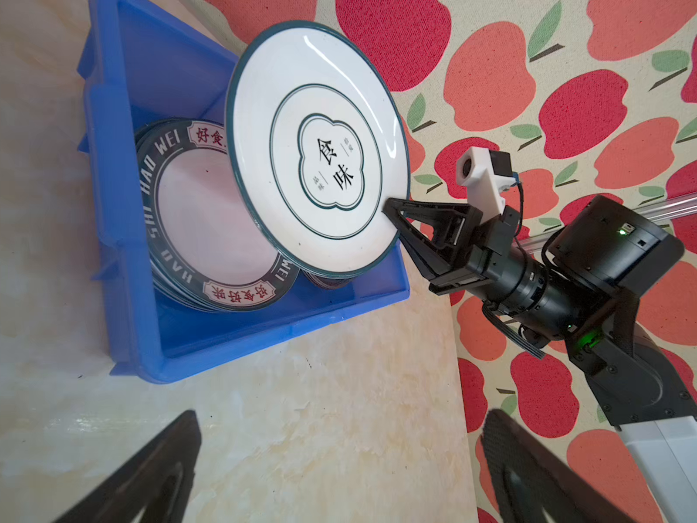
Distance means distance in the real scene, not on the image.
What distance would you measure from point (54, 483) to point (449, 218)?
13.40 inches

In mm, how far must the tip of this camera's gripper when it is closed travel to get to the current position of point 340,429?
344

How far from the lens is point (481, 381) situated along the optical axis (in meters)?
0.841

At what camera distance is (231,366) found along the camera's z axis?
0.962 ft

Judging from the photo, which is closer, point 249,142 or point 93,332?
point 249,142

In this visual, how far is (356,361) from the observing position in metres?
0.462

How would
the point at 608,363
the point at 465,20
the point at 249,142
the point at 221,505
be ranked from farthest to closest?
the point at 465,20
the point at 221,505
the point at 608,363
the point at 249,142

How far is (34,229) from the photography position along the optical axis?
7.85 inches

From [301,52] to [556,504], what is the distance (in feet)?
0.823

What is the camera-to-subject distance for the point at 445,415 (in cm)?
68.0

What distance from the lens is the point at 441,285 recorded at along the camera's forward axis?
297mm

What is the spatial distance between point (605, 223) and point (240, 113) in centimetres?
28.5

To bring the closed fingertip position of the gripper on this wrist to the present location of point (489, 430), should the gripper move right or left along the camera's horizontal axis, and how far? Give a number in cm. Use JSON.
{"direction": "right", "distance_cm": 4.6}

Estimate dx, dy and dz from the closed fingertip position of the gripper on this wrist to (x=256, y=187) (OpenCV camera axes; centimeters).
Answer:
(-5.6, -9.4, 9.0)

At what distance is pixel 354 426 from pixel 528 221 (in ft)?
2.293

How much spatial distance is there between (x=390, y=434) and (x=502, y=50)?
0.595 m

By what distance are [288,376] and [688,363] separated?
0.830 m

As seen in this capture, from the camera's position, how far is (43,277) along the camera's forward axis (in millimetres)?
198

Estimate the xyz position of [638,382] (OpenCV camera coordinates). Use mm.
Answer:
(222, 86, 229)

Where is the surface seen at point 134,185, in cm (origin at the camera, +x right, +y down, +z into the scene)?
(-12.6, -4.2, 16.8)

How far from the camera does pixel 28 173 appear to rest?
0.666 feet

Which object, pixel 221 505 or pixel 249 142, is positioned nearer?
pixel 249 142

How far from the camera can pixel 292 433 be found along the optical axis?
0.334 metres

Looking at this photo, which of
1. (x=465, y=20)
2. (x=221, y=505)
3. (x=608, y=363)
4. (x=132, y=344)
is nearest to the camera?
(x=132, y=344)

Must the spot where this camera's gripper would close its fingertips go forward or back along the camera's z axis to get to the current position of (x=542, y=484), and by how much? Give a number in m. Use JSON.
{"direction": "back", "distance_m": 0.025}

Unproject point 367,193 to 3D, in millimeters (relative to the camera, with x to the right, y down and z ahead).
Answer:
(17, -59, 269)

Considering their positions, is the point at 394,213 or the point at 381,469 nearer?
the point at 394,213
